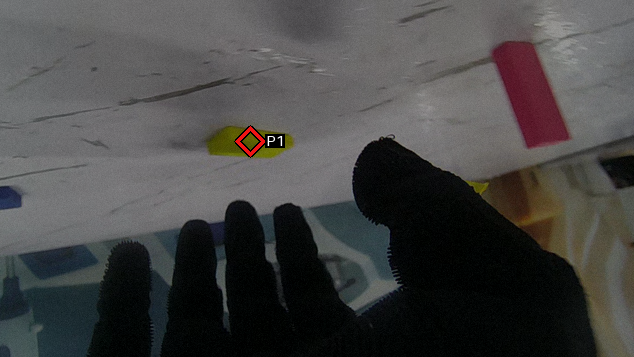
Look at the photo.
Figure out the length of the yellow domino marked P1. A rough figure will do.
It measures roughly 0.05m.
